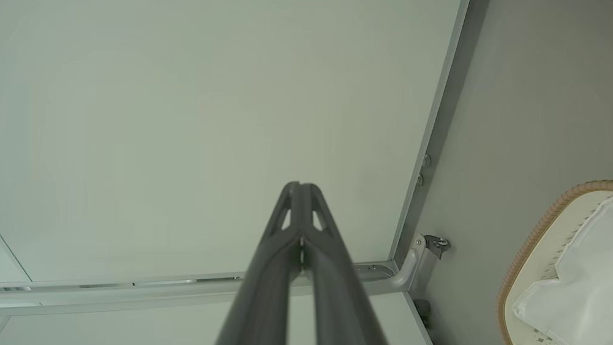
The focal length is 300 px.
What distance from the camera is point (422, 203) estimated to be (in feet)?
3.134

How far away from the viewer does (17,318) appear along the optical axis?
0.724 meters

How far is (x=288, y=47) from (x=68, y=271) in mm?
926

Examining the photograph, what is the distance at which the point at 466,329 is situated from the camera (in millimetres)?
769

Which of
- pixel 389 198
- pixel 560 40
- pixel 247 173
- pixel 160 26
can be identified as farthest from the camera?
pixel 389 198

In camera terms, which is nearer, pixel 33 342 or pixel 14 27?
pixel 14 27

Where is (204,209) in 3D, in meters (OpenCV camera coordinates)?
(-0.279, 0.101, 0.809)

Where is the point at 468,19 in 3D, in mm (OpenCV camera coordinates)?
(380, -360, 708)

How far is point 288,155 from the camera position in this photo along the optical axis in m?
0.765

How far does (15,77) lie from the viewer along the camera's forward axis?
56.1 centimetres

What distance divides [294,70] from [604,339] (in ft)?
2.158

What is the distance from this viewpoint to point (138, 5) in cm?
54.2

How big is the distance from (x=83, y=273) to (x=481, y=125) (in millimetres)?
1174

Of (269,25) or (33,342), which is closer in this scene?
(269,25)

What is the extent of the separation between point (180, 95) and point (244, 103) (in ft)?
0.462

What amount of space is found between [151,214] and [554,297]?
852 mm

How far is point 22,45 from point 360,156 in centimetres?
77.2

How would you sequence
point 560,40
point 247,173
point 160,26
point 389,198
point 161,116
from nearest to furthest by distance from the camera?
point 560,40 < point 160,26 < point 161,116 < point 247,173 < point 389,198

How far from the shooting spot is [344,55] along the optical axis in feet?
2.134

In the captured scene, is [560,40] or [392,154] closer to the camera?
[560,40]

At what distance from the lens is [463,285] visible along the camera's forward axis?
77.3 cm

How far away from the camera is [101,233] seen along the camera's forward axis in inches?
31.91

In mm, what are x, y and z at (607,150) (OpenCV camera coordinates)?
(435, -32, 438)
